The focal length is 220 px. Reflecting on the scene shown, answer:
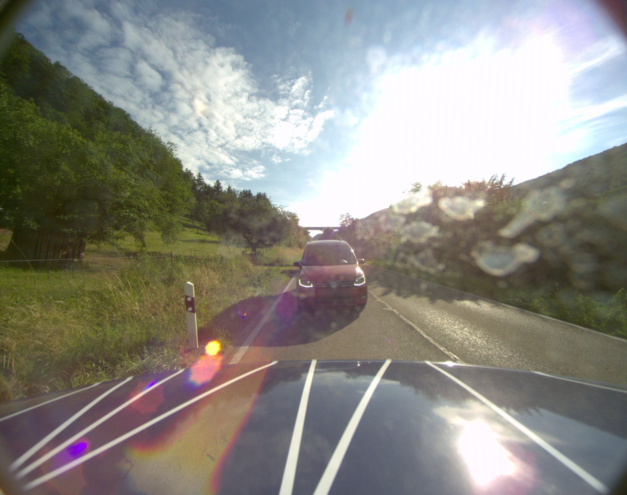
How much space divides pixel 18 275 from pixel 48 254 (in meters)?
1.46

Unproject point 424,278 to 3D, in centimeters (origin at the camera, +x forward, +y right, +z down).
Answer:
(1074, 536, 138)

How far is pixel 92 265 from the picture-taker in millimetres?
10456

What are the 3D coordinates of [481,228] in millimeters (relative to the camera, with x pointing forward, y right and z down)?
(11795, 8909, -1137)

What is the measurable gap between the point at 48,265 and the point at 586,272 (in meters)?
19.3

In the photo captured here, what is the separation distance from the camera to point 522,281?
9.72 metres

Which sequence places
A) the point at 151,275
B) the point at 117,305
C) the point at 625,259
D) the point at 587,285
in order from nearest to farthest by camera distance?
the point at 117,305
the point at 151,275
the point at 625,259
the point at 587,285

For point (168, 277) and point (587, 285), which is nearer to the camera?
point (168, 277)

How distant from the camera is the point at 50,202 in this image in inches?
295

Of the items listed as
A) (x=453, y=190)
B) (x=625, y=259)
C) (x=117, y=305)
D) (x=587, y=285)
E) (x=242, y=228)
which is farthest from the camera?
(x=242, y=228)

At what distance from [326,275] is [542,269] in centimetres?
1038

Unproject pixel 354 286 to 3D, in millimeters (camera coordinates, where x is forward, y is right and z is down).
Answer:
(5234, 933, 875)

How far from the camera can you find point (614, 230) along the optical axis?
7021 mm

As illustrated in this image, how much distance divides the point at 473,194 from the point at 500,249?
7.67 meters

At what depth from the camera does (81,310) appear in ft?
13.5

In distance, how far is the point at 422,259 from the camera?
20827 millimetres

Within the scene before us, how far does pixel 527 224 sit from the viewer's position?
33.7 ft

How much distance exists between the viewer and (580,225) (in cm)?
784

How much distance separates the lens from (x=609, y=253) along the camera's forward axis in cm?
725

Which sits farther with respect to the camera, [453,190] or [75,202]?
[453,190]

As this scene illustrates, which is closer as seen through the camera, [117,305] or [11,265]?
[117,305]

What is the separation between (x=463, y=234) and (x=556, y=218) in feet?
14.0

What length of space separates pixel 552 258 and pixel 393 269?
7347 mm
